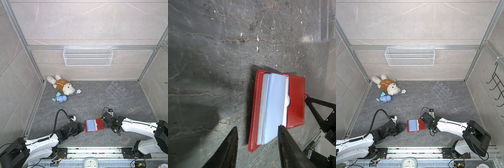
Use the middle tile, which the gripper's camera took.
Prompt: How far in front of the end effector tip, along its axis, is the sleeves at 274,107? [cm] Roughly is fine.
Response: 4

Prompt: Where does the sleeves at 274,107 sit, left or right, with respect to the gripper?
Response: right

